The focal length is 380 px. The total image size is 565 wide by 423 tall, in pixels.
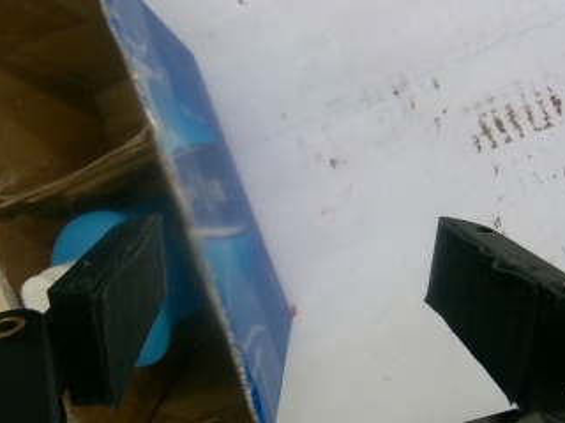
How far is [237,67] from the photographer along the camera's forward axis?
0.323 meters

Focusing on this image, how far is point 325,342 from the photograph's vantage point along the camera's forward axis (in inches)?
13.56

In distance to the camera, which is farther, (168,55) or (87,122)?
(87,122)

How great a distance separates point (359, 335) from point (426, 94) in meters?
0.213

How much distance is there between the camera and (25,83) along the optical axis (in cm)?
23.9

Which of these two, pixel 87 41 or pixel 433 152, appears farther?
pixel 433 152

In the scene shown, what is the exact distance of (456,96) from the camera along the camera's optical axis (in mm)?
318

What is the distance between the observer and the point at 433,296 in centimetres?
10.3

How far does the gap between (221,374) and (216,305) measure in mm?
130

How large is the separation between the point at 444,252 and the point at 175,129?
0.140 metres

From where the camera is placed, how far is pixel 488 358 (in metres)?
0.081

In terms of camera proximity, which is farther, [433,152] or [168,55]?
[433,152]

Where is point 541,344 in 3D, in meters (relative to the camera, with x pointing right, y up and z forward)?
(0.045, -0.023, 0.069)

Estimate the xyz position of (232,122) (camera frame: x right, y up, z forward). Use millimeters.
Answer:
(-44, 76, 327)

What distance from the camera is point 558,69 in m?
0.314

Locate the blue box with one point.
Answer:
(228,230)

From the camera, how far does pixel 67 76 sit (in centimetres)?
27.4

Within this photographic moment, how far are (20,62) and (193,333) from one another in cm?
24.3
